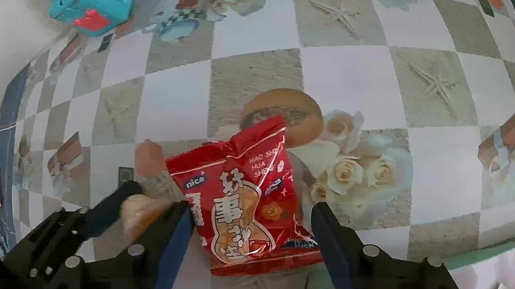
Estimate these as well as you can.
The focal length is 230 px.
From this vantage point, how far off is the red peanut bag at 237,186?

approximately 10.9 cm

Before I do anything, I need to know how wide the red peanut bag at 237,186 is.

approximately 5.3 cm

